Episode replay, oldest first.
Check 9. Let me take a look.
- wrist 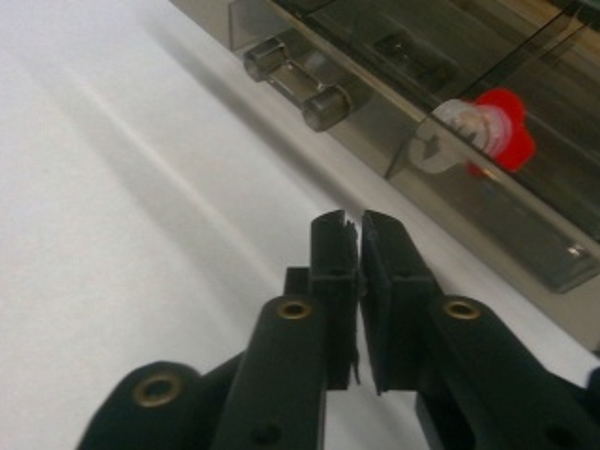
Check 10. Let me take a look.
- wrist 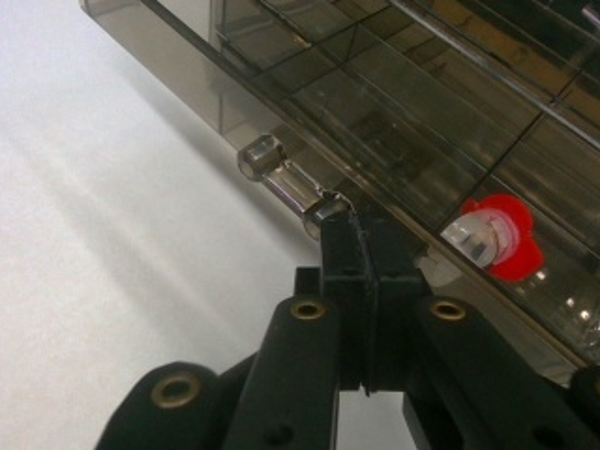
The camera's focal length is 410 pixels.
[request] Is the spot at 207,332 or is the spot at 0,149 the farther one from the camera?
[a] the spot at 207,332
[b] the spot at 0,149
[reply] b
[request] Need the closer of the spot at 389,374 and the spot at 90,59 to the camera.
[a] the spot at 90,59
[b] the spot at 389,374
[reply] b
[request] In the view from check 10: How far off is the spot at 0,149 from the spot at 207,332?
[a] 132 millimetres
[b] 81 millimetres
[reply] a
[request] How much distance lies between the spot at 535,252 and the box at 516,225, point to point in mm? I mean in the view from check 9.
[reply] 8 millimetres
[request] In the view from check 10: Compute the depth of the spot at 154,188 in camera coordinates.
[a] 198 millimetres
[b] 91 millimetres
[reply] a
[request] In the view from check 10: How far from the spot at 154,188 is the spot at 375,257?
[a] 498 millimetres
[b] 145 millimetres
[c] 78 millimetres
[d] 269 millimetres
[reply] b
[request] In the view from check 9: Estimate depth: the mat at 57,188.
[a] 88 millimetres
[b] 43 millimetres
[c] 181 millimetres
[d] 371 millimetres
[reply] c
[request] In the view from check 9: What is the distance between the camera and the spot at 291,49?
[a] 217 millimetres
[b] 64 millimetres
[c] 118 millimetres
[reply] c
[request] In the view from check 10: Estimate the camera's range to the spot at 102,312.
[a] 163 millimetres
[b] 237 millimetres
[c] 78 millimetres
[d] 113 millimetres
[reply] a
